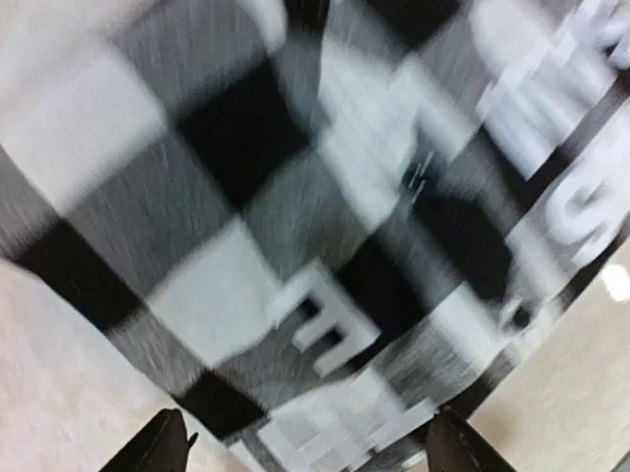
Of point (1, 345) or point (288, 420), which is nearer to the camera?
point (288, 420)

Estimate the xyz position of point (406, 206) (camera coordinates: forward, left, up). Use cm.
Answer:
(15.0, -3.2, 1.0)

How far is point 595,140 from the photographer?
0.508ft

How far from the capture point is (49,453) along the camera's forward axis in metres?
0.19

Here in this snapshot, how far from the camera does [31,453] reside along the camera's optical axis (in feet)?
0.61

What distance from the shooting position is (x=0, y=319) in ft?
0.60

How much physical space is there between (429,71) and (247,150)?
72 millimetres

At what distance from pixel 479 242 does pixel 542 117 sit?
58 mm

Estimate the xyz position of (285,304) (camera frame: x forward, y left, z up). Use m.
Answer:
(0.153, 0.010, -0.024)

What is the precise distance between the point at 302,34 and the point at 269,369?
12.2cm

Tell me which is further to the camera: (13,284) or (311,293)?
(13,284)

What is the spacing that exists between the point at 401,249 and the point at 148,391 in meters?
0.14

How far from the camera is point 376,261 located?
0.497ft

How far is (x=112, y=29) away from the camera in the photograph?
0.604ft

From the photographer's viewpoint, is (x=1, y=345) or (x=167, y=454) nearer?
(x=167, y=454)

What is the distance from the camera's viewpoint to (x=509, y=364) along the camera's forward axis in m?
0.16

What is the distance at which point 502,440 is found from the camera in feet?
0.66
